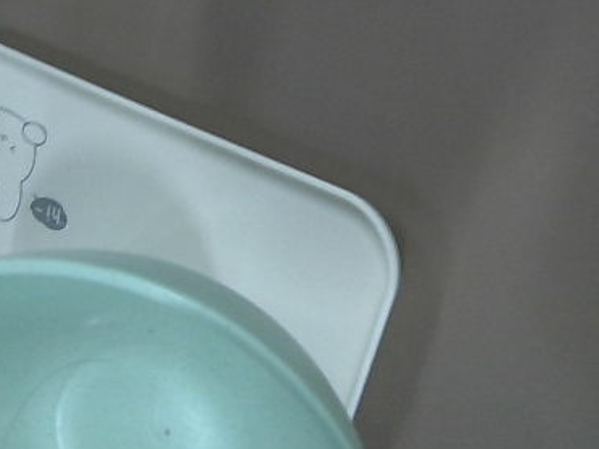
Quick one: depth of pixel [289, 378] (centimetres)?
I'd estimate 16.6 cm.
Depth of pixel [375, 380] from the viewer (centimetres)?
32.2 cm or so.
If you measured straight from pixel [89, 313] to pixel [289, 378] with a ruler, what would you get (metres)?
Around 0.057 m.
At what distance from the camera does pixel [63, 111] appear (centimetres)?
Estimated at 39.5 cm.
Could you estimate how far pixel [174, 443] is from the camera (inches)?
It's 8.2 in away.
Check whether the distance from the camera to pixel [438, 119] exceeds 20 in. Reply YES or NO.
NO
